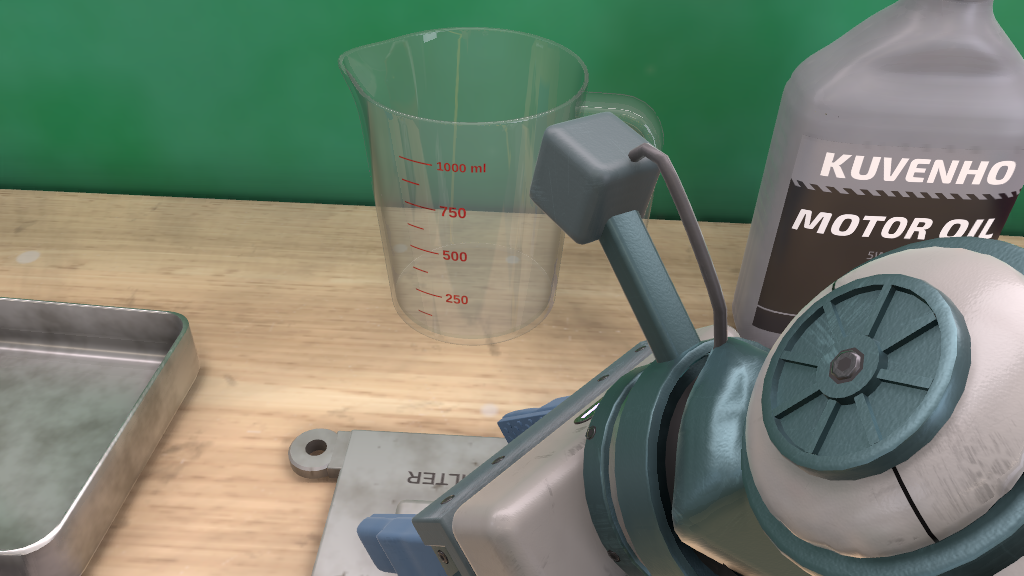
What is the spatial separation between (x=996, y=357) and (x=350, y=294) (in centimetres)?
41.4

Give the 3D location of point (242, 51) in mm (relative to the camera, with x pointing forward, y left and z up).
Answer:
(523, 172, 151)

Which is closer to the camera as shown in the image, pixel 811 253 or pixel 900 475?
pixel 900 475

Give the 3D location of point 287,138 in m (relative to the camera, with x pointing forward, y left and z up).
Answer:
(0.560, 0.153, 0.102)

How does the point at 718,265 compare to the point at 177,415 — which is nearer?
the point at 177,415

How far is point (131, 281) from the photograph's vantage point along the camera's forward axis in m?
0.511

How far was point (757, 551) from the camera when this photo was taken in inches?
7.33

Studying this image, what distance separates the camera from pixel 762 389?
170 millimetres

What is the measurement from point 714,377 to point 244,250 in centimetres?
41.5

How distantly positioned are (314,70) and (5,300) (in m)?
0.224

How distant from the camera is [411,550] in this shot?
270 mm

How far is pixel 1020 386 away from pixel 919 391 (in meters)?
0.014

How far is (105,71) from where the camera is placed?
536mm

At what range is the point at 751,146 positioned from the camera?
545 mm

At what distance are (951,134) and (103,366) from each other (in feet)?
1.452

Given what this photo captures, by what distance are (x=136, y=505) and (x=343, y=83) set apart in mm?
286

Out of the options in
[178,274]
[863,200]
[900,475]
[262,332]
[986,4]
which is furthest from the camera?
[178,274]

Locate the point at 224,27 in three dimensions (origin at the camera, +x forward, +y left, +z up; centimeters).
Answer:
(51.3, 18.0, 16.3)

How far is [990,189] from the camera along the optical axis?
38.9 centimetres

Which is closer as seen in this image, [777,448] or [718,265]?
[777,448]

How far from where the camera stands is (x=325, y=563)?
34.9cm

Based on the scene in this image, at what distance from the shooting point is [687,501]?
7.14 inches

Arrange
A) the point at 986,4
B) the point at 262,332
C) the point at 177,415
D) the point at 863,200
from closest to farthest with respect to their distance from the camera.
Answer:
1. the point at 986,4
2. the point at 863,200
3. the point at 177,415
4. the point at 262,332
